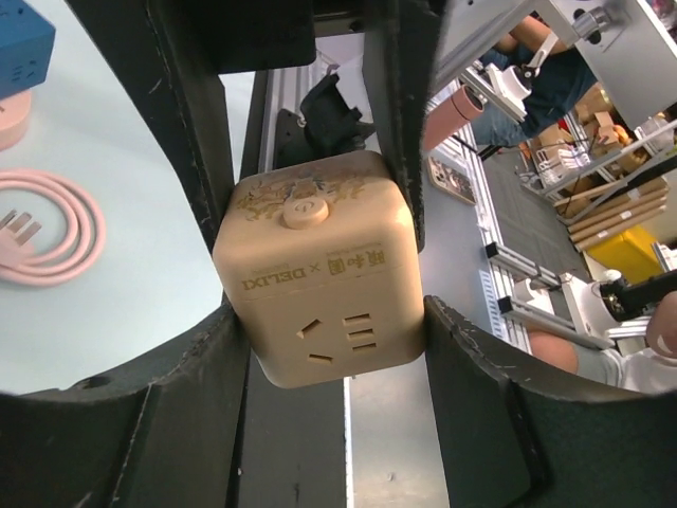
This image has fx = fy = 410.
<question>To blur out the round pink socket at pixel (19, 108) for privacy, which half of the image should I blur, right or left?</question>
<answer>left</answer>
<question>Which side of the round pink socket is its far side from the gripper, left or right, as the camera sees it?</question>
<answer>left</answer>
